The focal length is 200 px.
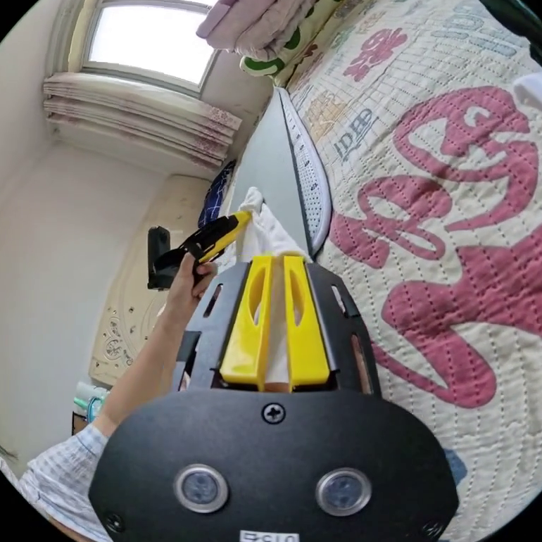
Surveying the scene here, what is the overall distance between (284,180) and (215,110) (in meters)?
2.01

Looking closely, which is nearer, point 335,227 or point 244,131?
point 335,227

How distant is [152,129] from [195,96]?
659 millimetres

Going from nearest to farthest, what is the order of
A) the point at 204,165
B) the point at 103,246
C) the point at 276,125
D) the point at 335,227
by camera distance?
the point at 335,227 → the point at 276,125 → the point at 103,246 → the point at 204,165

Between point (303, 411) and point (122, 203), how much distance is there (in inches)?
113.74

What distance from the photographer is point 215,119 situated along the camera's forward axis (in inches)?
66.78

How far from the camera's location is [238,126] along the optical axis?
179.0 centimetres

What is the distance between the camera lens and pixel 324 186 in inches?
12.19

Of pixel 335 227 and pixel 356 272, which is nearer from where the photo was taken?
pixel 356 272

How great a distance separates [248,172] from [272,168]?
1.456 ft

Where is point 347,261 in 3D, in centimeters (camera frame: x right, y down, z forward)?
(9.8, -1.2, 24.3)

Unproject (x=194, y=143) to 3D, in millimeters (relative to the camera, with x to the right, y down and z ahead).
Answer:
(-925, -1512, 1980)

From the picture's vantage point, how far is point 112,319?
5.008 feet

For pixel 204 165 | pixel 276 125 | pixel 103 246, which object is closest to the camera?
pixel 276 125

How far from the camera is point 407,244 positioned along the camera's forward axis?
0.566ft

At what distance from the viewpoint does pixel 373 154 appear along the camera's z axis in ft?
0.75

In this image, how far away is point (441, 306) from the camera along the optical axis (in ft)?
0.43

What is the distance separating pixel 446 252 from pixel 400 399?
5.49 inches

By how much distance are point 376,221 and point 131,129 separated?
2.96 meters

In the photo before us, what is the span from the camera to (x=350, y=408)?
0.05 m

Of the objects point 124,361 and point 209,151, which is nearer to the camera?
point 124,361

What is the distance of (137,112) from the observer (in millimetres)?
1533

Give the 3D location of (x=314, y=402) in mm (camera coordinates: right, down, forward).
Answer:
(12, 37, 49)
